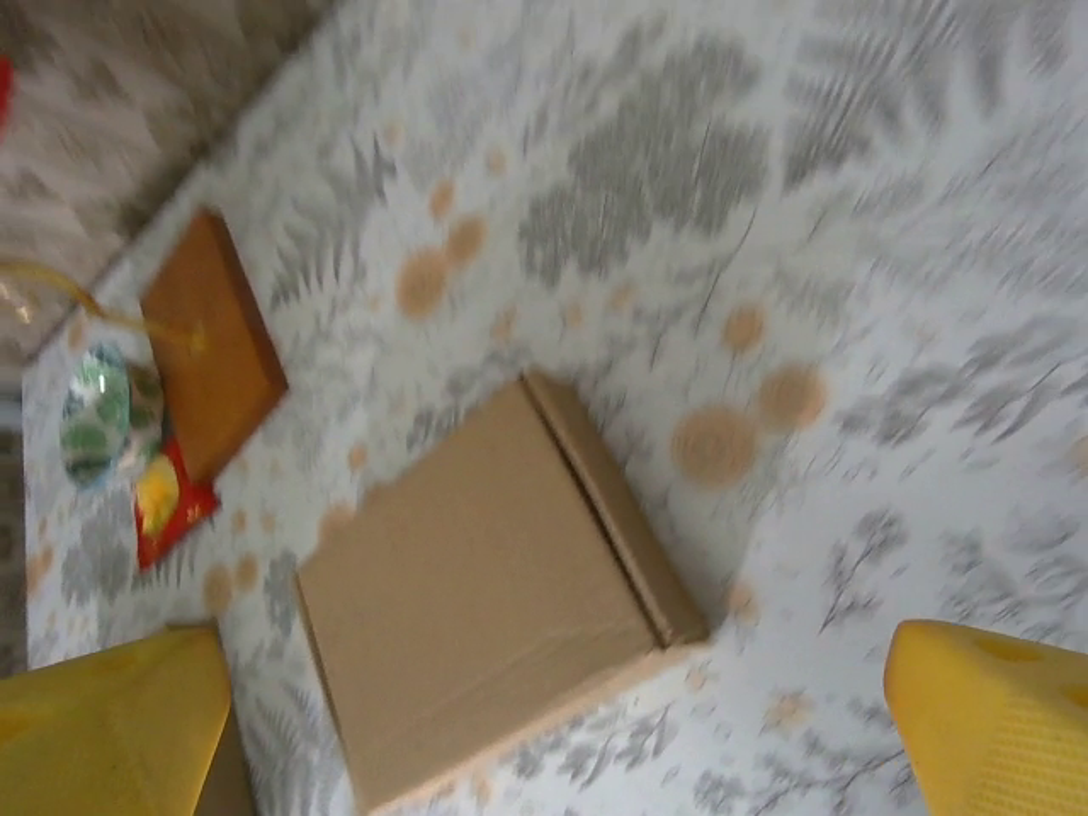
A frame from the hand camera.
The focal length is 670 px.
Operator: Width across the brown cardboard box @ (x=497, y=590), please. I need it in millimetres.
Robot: roughly 140 mm
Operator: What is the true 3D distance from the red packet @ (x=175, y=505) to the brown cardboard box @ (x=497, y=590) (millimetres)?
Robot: roughly 357 mm
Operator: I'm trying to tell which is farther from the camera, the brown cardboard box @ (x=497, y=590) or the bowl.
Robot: the bowl
